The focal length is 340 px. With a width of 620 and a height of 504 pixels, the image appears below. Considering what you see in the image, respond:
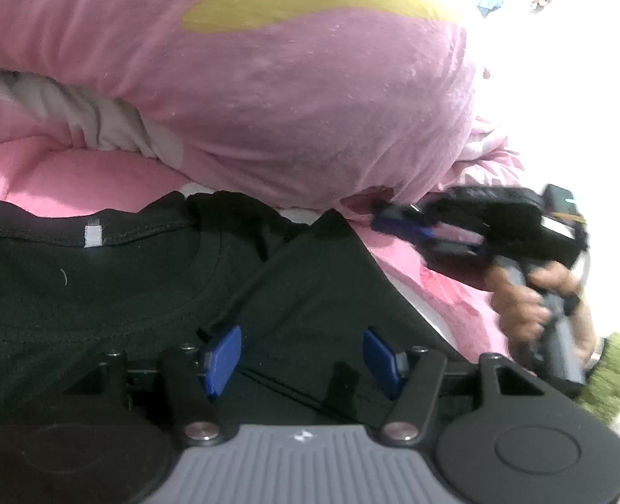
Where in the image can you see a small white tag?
(93, 236)

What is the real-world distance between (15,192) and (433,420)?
0.655ft

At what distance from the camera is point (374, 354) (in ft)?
0.400

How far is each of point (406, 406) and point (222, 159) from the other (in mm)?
177

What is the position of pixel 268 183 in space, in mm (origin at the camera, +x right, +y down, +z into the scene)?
(-27, -45, 220)

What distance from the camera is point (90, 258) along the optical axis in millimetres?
128

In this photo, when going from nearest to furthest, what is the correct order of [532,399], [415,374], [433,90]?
1. [532,399]
2. [415,374]
3. [433,90]

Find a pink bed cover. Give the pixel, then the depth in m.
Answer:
[20,180], 0.130 m

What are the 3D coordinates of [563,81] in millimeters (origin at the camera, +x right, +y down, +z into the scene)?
(979, -656, 904)

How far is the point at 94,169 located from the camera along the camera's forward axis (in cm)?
17.9

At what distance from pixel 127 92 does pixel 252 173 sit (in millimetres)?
94

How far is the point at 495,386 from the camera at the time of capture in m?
0.073

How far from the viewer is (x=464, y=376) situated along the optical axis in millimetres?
86

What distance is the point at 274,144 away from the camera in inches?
7.20

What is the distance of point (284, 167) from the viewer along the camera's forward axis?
20.5cm

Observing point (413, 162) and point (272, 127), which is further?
point (413, 162)

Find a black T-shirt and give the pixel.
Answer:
(74, 302)

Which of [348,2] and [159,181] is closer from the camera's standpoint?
[348,2]

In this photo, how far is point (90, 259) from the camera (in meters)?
0.127

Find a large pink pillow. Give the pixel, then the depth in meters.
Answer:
(299, 94), 0.155 meters

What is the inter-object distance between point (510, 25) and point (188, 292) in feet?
5.265
